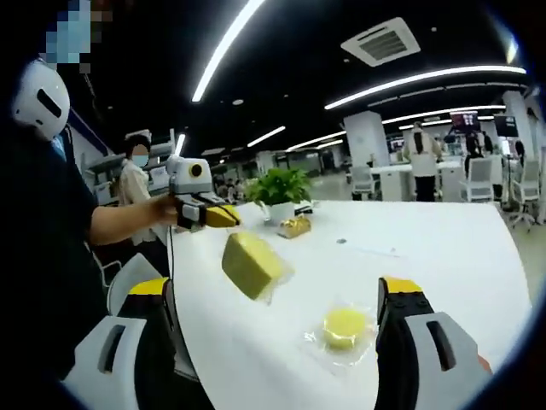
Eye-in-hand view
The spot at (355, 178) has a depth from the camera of 3.3 metres.
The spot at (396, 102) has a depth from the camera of 3.8 metres.
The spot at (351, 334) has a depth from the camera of 0.2 metres.
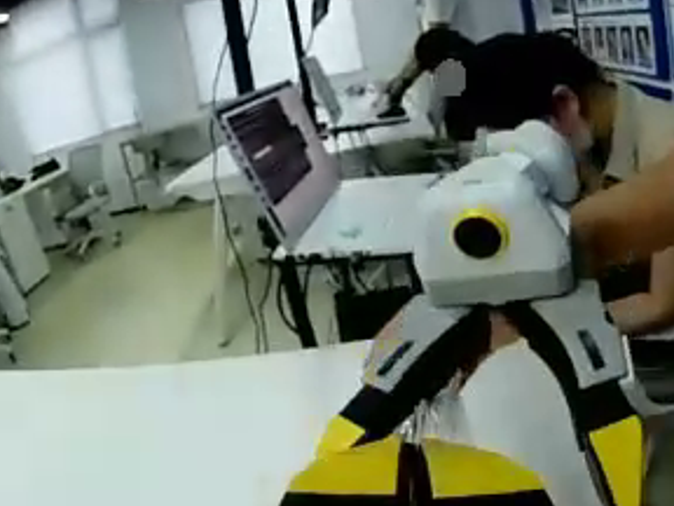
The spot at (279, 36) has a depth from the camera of 4.2 metres.
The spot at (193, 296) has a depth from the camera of 2.8 metres.
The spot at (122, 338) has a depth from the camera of 2.5 metres.
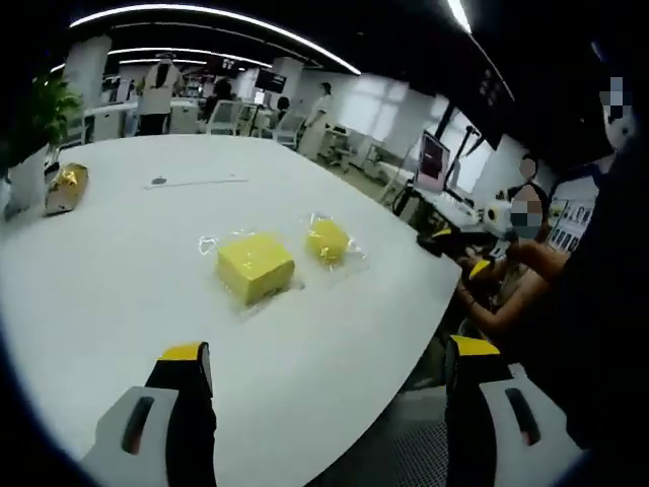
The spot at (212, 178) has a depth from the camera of 0.5 metres.
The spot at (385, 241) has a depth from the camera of 0.6 metres.
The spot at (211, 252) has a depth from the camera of 0.3 metres.
